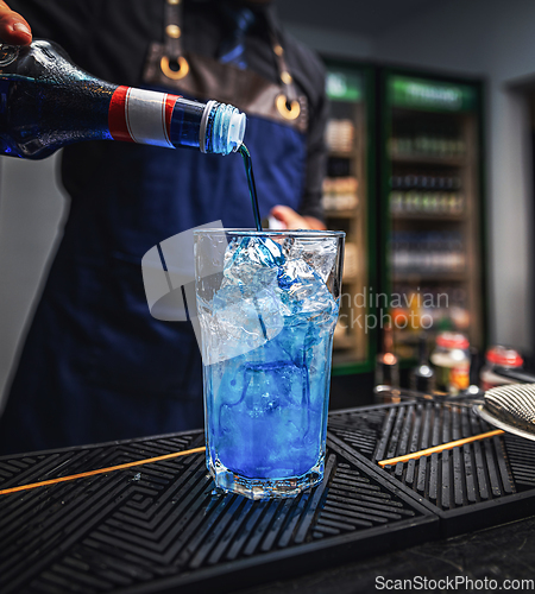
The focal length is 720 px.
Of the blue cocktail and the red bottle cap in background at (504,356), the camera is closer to the blue cocktail.
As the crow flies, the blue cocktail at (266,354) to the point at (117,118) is 0.18m.
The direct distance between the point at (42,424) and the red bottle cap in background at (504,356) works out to 0.52m.
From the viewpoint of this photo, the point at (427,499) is 0.44m away.
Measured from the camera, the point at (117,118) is 0.46m away.
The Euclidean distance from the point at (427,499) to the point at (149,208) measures 0.48m.
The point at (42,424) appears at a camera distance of 0.80m.
